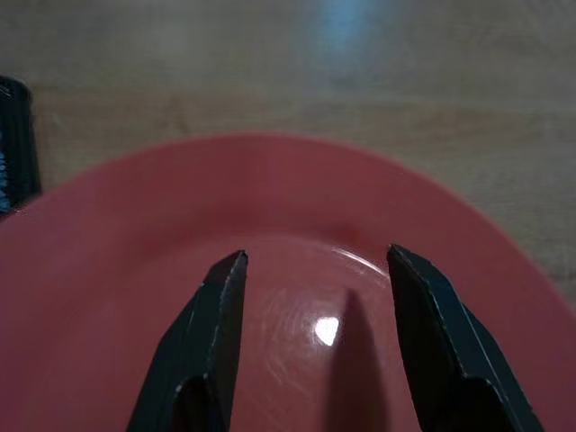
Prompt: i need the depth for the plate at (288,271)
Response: 129 mm

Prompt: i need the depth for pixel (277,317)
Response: 119 mm

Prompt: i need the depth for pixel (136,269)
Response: 125 mm

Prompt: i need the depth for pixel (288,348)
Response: 113 mm

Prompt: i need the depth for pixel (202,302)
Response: 78 mm

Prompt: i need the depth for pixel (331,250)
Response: 134 mm

